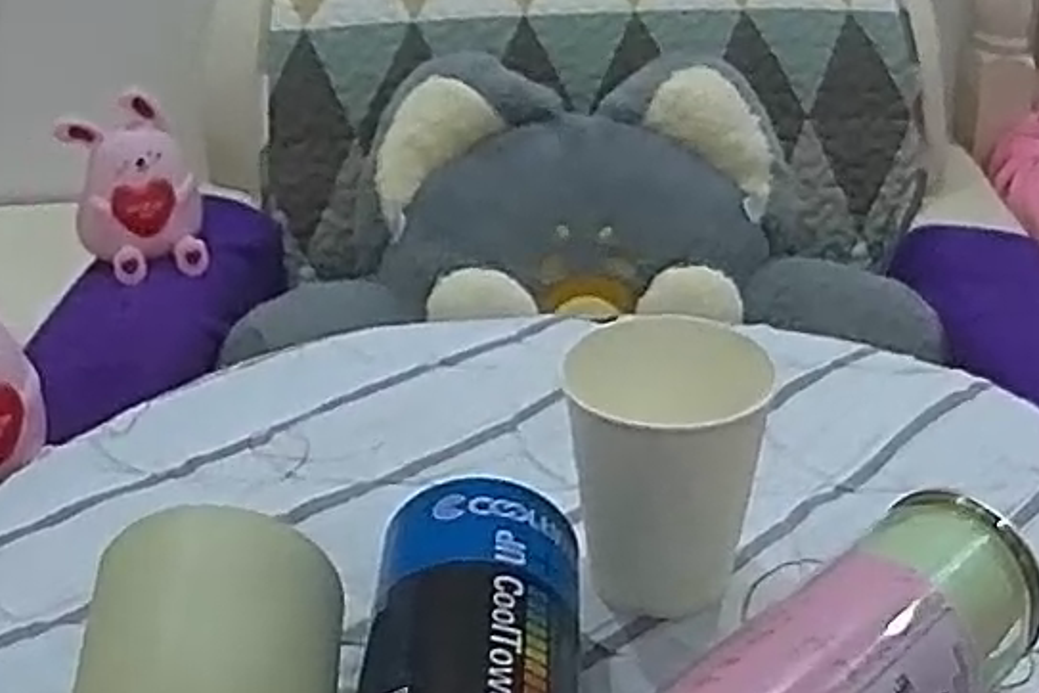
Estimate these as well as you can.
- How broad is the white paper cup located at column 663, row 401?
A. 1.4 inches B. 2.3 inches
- B
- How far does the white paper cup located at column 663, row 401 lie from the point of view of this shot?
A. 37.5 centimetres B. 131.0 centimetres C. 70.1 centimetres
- A
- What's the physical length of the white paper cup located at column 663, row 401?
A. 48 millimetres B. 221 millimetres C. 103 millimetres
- C
